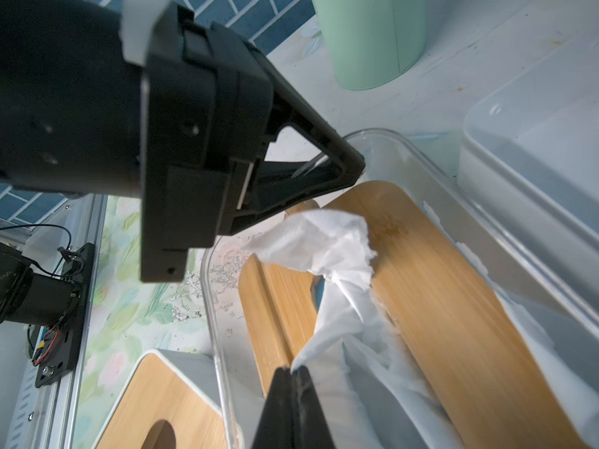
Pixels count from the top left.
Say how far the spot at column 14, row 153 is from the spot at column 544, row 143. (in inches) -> roughly 11.5 inches
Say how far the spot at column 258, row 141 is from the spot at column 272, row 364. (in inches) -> roughly 4.0 inches
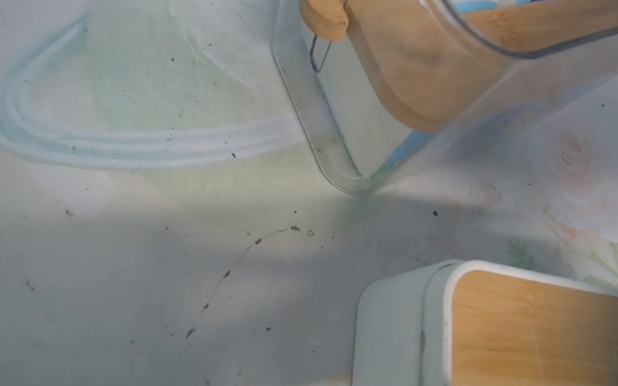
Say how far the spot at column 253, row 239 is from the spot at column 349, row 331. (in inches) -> roughly 2.7 inches
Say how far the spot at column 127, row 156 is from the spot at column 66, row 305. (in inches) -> roughly 2.8 inches
